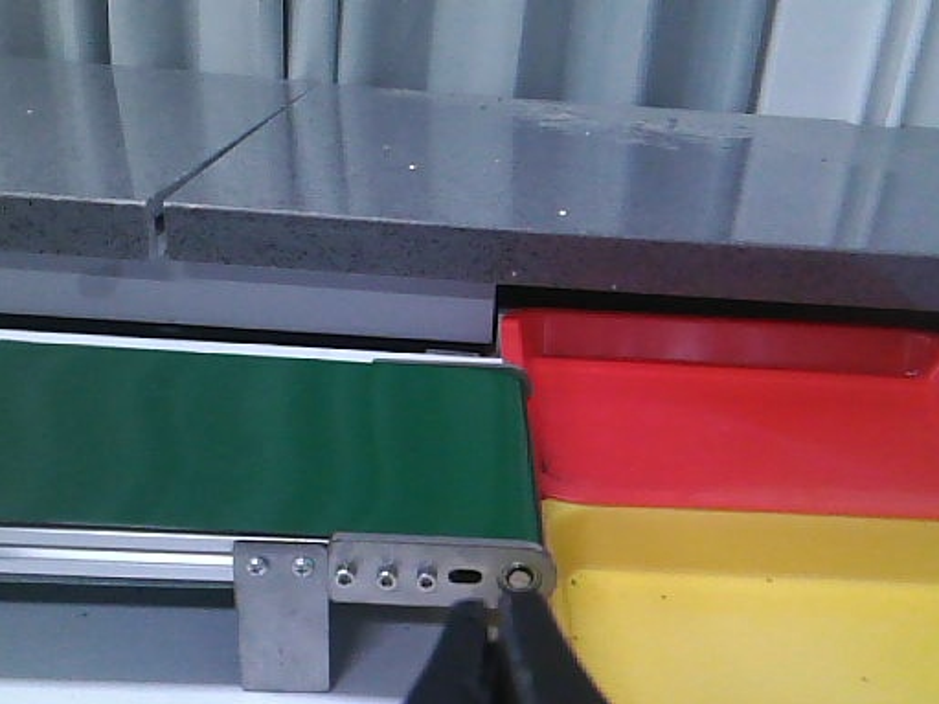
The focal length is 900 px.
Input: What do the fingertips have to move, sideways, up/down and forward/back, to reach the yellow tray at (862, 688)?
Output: 14.3 cm to the right, 15.8 cm down and 20.7 cm forward
